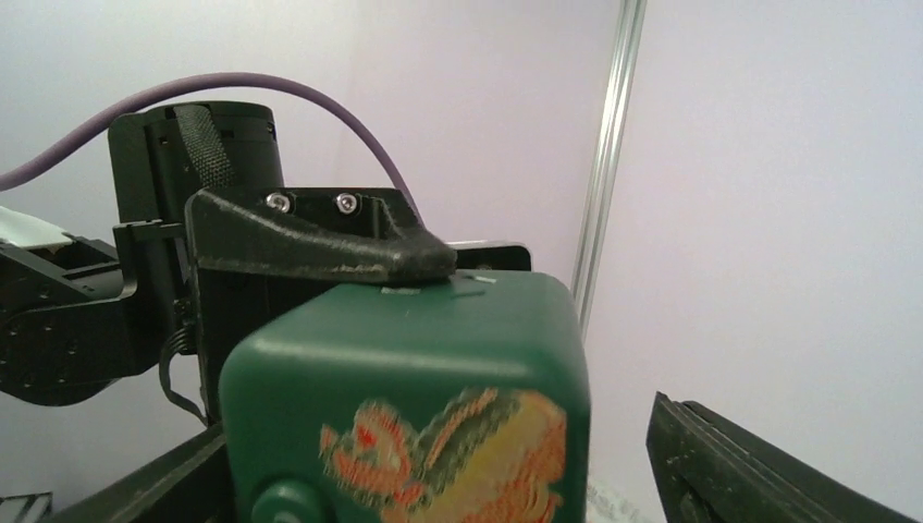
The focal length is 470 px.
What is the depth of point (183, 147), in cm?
20.1
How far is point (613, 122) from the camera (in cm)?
77.8
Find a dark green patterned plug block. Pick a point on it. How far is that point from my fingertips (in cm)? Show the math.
Where the fingertips would meet: at (472, 432), depth ~ 9.5 cm
Dark green patterned plug block: at (405, 392), depth ~ 6.4 cm
Forward = object depth - fingertip depth = 6.4 - 9.5 = -3.1 cm
Right of the fingertips ~ -1.0 cm
Down from the fingertips ~ -1.7 cm
Straight-line distance = sqrt(forward**2 + right**2 + down**2) = sqrt((-3.1)**2 + (-1.0)**2 + (-1.7)**2) = 3.7 cm
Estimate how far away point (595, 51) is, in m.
0.761
